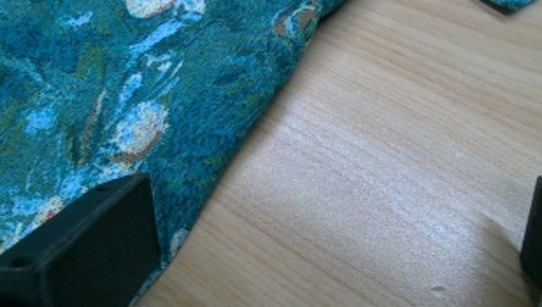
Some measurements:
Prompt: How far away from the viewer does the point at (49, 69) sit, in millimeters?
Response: 128 millimeters

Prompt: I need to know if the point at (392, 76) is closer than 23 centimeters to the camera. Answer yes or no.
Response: yes

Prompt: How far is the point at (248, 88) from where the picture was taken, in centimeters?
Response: 11.4 centimeters

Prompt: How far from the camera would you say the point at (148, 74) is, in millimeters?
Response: 124 millimeters

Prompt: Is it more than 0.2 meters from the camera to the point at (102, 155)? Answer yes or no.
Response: no

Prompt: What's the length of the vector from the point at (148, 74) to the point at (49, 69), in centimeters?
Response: 3.2 centimeters

